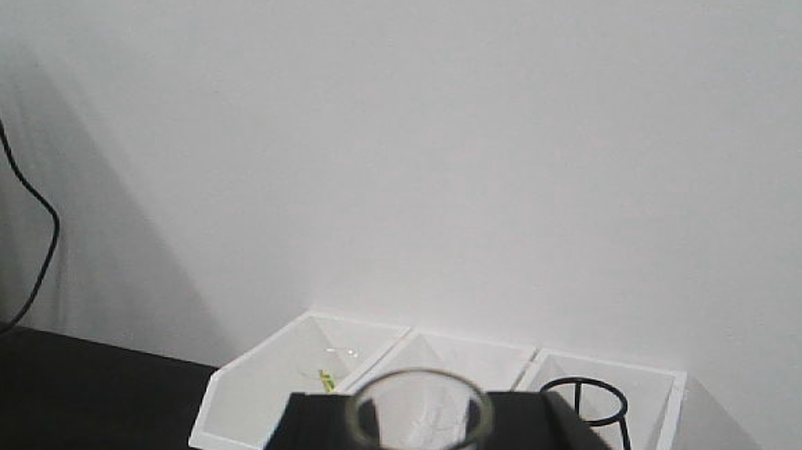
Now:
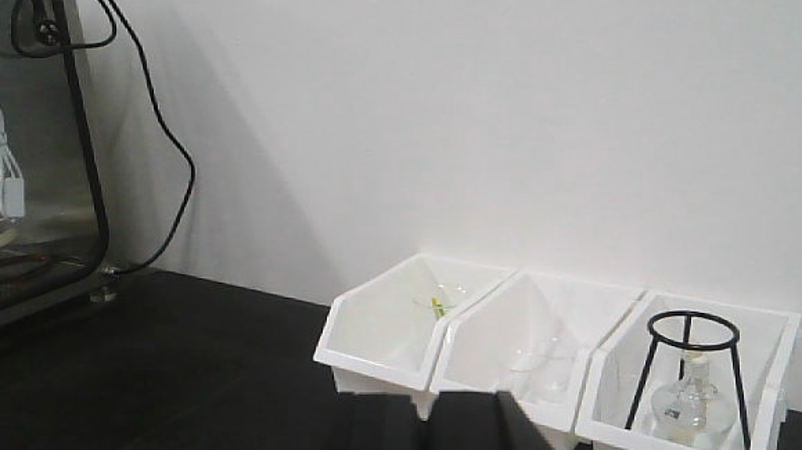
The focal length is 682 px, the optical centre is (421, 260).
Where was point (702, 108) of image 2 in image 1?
[585, 171]
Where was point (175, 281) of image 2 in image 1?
[40, 344]
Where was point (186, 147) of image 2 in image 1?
[47, 197]
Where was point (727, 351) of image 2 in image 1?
[617, 424]
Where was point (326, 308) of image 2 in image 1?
[209, 372]
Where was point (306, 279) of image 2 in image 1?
[188, 337]
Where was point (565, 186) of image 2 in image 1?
[455, 244]
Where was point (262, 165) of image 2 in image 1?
[134, 217]
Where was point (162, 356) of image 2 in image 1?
[20, 440]
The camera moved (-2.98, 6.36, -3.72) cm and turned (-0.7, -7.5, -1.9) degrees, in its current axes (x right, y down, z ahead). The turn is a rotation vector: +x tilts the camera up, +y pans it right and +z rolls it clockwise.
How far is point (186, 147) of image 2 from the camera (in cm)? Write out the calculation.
Match in image 1: (47, 197)
Lens distortion: small
Corrected for the turn = (47, 197) rotated by (0.7, 7.5, 1.9) degrees = (158, 182)
Parallax in y = 182 − 147 = 35 px
Pixels from centre = 182 − 260 = -78 px
Depth = (focal length × move down − pixels from centre × move ahead) / parallax = (682 × 6.36 − (-78) × (-3.72)) / 35 = (4337.52 − 290.16) / 35 = 4047.36 / 35 = 115.6 cm
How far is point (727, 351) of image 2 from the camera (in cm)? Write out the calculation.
Match in image 1: (617, 424)
Lens distortion: small
Corrected for the turn = (617, 424) rotated by (0.7, 7.5, 1.9) degrees = (711, 431)
Parallax in y = 431 − 351 = 80 px
Pixels from centre = 431 − 260 = 171 px
Depth = (focal length × move down − pixels from centre × move ahead) / parallax = (682 × 6.36 − 171 × (-3.72)) / 80 = (4337.52 − (-636.12)) / 80 = 4973.64 / 80 = 62.2 cm
